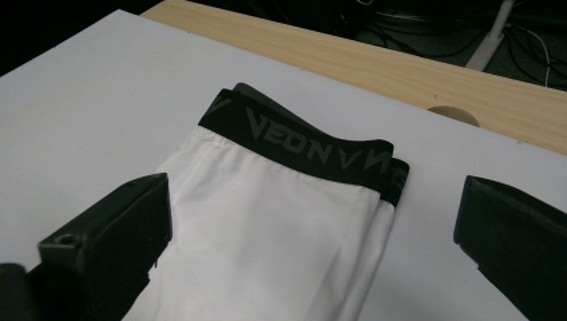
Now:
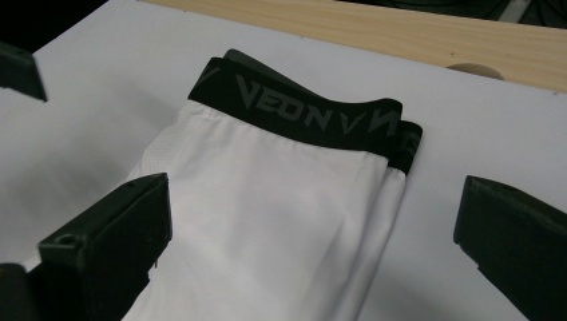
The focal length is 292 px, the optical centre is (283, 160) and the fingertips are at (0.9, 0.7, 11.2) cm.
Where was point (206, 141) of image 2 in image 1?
[216, 166]
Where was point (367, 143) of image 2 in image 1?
[362, 178]
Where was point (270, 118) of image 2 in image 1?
[276, 149]
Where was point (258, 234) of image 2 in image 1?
[264, 256]
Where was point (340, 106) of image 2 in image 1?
[339, 142]
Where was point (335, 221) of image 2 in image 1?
[333, 247]
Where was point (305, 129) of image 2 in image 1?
[307, 161]
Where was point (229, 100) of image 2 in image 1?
[239, 131]
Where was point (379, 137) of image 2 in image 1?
[373, 173]
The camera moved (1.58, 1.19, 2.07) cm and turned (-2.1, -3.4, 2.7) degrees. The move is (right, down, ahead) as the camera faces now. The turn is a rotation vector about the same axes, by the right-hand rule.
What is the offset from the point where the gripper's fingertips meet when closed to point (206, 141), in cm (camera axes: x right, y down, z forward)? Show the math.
Same point in image 1: (216, 166)
Lens distortion: small
Corrected for the turn = (216, 166) rotated by (2.1, 3.4, -2.7) degrees = (234, 158)
Shift in x = 234 - 206 = 28 px
Pixels from centre = 234 - 283 = -49 px
Depth = (focal length × move right - pixels from centre × move ahead) / shift = (292 × 1.58 - (-49) × 2.07) / 28 = (461.36 - (-101.43)) / 28 = 562.79 / 28 = 20.1 cm
Right of the camera = (x - centre x) × depth / focal length = (206 - 283) × 20.1 / 292 = -5.3 cm
Down from the camera = (y - centre y) × depth / focal length = (141 - 160) × 20.1 / 292 = -1.3 cm
From the fingertips = (right, down, depth) - fingertips = (-5.3, -1.3, 20.1) - (0.9, 0.7, 11.2) = (-6.2, -2.0, 8.9) cm
Between the fingers? no
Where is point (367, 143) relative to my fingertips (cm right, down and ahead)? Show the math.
Same point in image 1: (362, 178)
Lens distortion: small
Corrected for the turn = (362, 178) rotated by (2.1, 3.4, -2.7) degrees = (381, 163)
Shift in y = 163 - 143 = 20 px
Pixels from centre = 163 - 160 = 3 px
Depth = (focal length × move down - pixels from centre × move ahead) / shift = (292 × 1.19 - 3 × 2.07) / 20 = (347.48 - 6.21) / 20 = 341.27 / 20 = 17.1 cm
Right of the camera = (x - centre x) × depth / focal length = (367 - 283) × 17.1 / 292 = 4.9 cm
Down from the camera = (y - centre y) × depth / focal length = (143 - 160) × 17.1 / 292 = -1.0 cm
From the fingertips = (right, down, depth) - fingertips = (4.9, -1.0, 17.1) - (0.9, 0.7, 11.2) = (4.0, -1.7, 5.9) cm
Between the fingers? no
